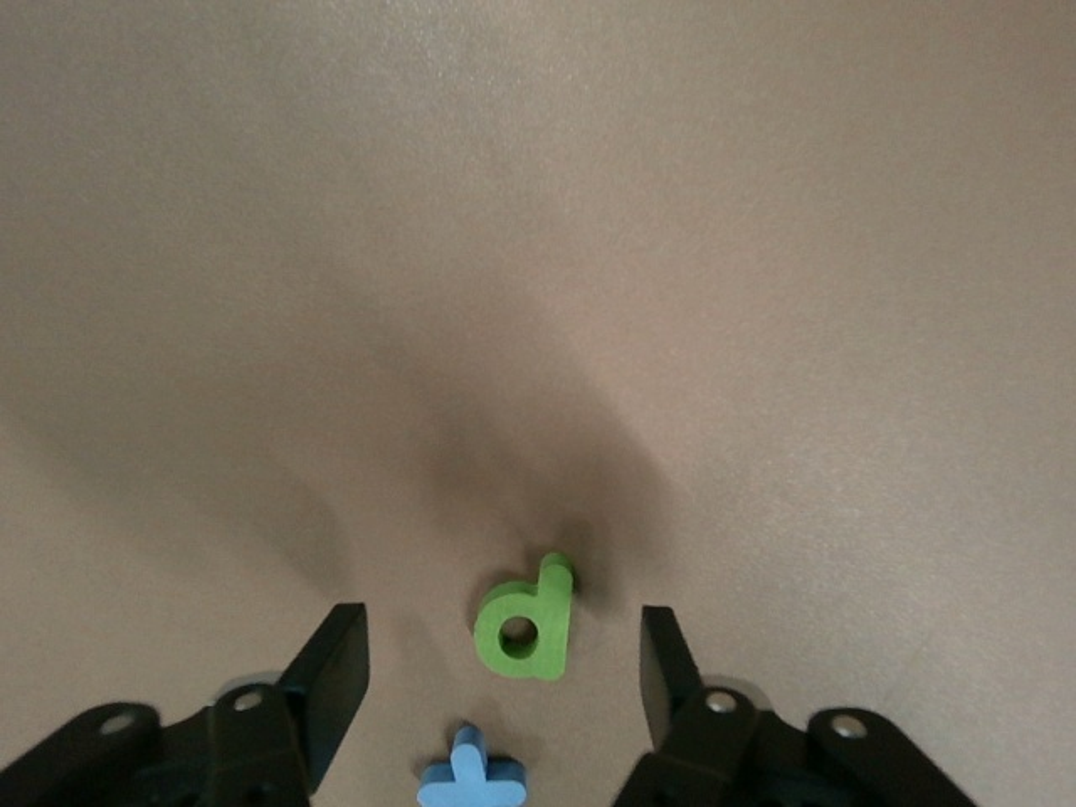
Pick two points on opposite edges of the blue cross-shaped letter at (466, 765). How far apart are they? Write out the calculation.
Real span ~ 2.7 cm
Opposite edges: (427, 765), (522, 765)
Apparent span = 522 - 427 = 95 px
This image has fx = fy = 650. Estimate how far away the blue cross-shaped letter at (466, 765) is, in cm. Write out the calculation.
Distance = focal length * real span / apparent span = 650 * 2.7 / 95 = 18.5 cm
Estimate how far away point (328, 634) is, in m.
0.14
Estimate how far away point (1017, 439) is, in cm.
16.3
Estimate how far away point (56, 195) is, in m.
0.16
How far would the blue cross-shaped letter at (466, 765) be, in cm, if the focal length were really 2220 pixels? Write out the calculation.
Distance = focal length * real span / apparent span = 2220 * 2.7 / 95 = 63.1 cm
